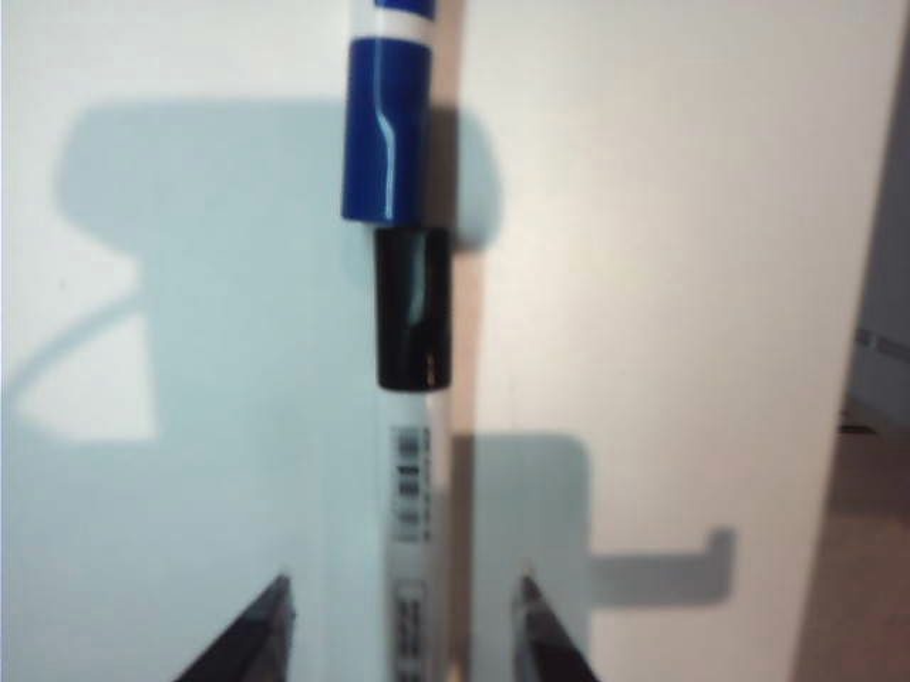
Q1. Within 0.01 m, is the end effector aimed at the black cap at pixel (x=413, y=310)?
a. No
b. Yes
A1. a. No

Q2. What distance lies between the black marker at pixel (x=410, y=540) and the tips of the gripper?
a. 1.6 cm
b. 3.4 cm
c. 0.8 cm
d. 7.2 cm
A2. b. 3.4 cm

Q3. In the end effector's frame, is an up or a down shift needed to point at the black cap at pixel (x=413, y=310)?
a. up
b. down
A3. a. up

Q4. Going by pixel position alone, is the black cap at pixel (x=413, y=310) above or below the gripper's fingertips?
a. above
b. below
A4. a. above

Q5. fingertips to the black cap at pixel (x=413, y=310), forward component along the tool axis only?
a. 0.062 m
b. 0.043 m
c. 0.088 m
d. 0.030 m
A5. b. 0.043 m

